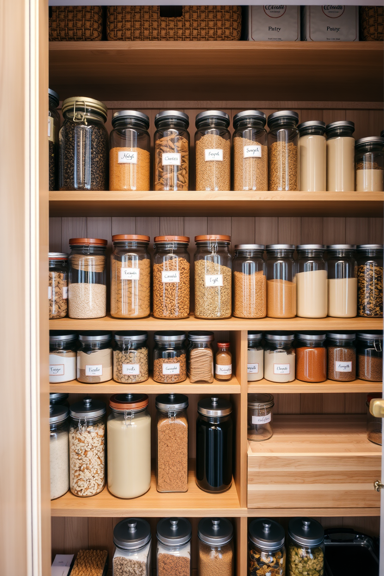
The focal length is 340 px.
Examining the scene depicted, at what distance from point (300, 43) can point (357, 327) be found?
0.85m

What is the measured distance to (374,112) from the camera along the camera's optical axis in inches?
51.6

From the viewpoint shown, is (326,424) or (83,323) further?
(326,424)

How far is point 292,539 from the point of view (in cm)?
112

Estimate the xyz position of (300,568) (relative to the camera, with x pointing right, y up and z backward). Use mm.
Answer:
(348, -896, -1087)

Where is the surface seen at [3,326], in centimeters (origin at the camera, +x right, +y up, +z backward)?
(-35, -7, -63)

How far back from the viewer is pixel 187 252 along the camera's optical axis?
1108mm

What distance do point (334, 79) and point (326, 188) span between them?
0.40 meters

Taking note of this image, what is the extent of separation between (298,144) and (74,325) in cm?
88

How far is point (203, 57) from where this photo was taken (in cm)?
102

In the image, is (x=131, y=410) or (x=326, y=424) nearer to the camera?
(x=131, y=410)

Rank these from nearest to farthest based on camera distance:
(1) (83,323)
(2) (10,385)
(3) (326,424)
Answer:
1. (2) (10,385)
2. (1) (83,323)
3. (3) (326,424)

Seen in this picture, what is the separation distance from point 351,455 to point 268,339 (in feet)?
1.38

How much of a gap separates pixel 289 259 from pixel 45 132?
79 centimetres

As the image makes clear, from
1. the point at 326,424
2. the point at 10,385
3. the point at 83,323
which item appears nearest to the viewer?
the point at 10,385

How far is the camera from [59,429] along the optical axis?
3.55 feet

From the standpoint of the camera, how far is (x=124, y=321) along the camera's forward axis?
1.02 m

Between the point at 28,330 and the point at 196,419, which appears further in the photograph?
the point at 196,419

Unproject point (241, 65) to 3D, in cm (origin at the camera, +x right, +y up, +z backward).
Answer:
(15, 70, -106)

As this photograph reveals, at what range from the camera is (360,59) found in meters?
1.03

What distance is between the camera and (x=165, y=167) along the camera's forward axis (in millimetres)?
1023

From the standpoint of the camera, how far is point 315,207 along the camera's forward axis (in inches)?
43.9

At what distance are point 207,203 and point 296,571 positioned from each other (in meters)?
1.20
